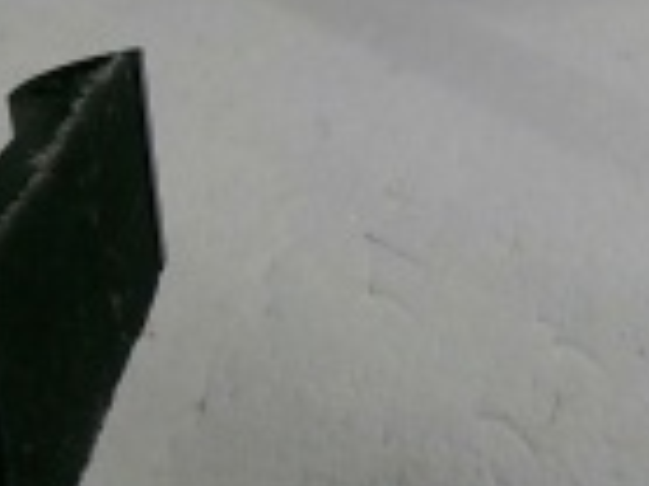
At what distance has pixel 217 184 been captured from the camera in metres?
0.192

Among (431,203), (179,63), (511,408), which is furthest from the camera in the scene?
(179,63)

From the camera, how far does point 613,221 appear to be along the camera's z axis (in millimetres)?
186

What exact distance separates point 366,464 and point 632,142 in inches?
3.35

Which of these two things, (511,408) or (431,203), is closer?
(511,408)

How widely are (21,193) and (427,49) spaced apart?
141 millimetres

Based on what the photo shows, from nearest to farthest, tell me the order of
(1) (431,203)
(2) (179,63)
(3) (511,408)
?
1. (3) (511,408)
2. (1) (431,203)
3. (2) (179,63)

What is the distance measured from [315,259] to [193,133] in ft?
0.123

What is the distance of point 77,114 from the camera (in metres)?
0.095

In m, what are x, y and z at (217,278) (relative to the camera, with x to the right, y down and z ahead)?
(-0.018, 0.006, 0.180)

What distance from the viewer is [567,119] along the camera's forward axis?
0.657 feet

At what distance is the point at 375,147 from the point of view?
19.6 cm

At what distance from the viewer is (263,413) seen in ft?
0.543

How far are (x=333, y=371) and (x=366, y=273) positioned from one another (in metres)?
0.020

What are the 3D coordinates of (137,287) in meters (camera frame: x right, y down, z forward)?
(-0.020, 0.005, 0.112)

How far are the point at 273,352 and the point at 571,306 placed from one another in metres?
0.052

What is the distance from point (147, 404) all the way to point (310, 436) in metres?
0.027

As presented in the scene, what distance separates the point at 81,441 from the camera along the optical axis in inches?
3.73

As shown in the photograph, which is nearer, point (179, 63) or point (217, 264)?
point (217, 264)

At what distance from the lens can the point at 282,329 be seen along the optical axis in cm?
17.4

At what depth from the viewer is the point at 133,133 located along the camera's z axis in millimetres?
110

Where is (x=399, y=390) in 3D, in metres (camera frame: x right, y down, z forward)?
(0.013, 0.024, 0.168)
